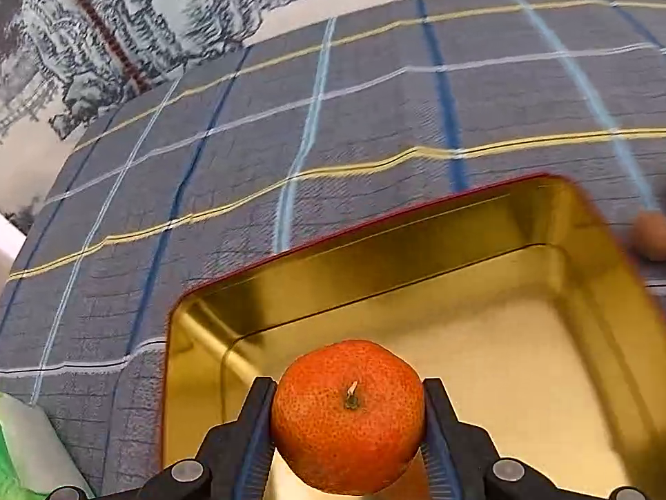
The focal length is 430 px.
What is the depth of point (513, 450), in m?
0.15
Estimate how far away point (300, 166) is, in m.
0.27
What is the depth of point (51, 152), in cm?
62.2
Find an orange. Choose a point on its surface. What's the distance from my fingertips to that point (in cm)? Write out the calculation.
Where the fingertips would meet: at (347, 392), depth ≈ 13.1 cm
Orange: at (349, 402), depth ≈ 9.3 cm
Forward = object depth - fingertip depth = 9.3 - 13.1 = -3.8 cm
Right of the fingertips ≈ 0.0 cm
Down from the fingertips ≈ -0.7 cm
Total distance = √(forward² + right² + down²) = √((-3.8)² + 0.0² + (-0.7)²) = 3.9 cm
